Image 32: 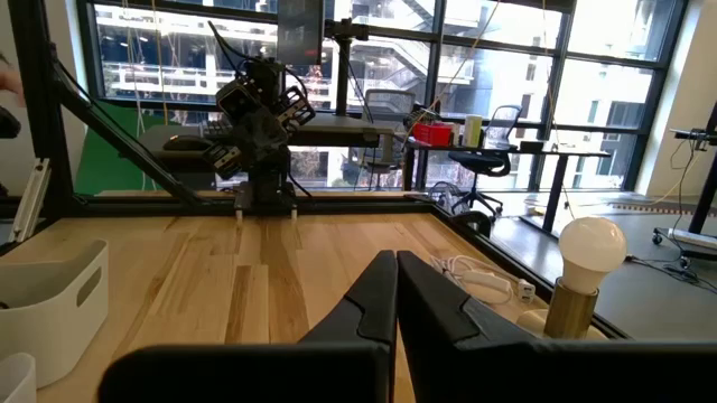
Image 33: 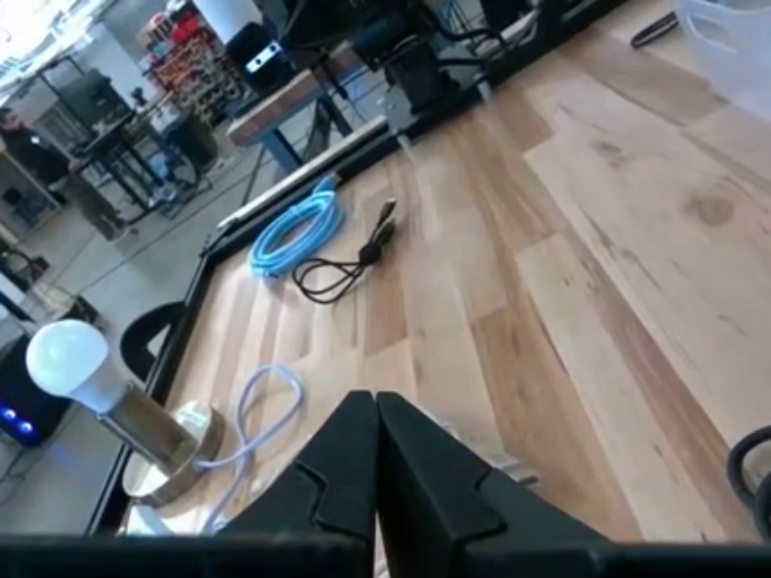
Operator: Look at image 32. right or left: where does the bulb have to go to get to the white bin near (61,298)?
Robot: left
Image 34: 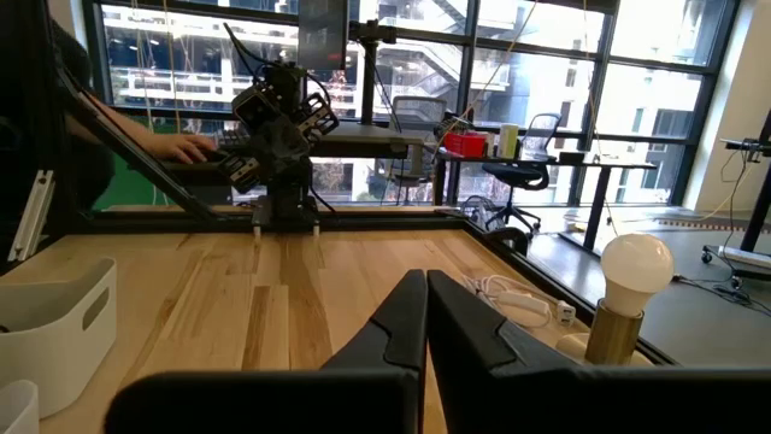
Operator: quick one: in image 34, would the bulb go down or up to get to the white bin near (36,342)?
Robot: down
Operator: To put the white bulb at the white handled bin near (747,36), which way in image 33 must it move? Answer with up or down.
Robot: up
